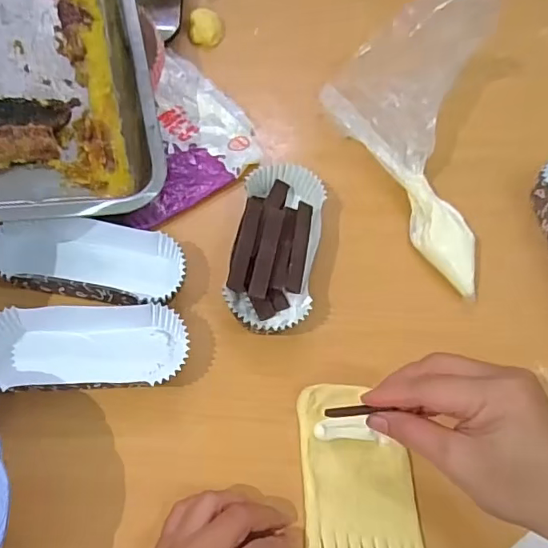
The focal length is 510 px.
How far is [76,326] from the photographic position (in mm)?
363

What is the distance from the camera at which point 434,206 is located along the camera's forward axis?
0.445 meters

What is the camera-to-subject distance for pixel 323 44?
541mm

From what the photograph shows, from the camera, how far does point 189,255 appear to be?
1.380 feet

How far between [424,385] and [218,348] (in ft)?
0.498

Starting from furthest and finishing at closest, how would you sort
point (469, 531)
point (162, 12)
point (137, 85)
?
point (162, 12) → point (137, 85) → point (469, 531)

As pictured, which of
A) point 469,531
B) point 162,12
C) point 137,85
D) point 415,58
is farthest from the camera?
point 162,12

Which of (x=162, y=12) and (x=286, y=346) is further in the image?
(x=162, y=12)

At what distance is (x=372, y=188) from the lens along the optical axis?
0.468 metres

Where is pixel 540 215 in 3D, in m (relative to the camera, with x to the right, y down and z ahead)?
(0.214, -0.042, 0.480)

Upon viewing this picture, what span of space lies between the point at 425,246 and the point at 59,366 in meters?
0.303

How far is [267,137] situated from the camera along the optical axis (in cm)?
49.9

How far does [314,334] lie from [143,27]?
306mm

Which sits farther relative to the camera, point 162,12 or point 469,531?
point 162,12

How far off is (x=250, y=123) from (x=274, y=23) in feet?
0.448

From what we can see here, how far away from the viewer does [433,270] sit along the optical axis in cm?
43.8

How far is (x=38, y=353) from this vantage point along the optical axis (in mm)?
350

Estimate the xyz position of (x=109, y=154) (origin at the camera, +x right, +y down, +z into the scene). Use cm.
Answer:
(-14.2, -9.9, 42.9)

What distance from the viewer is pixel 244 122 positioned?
0.487 metres

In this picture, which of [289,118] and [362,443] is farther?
[289,118]

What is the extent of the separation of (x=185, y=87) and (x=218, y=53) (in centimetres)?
6.8

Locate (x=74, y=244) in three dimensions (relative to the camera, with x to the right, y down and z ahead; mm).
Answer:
(-167, -24, 404)

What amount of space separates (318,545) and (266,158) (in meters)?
0.325
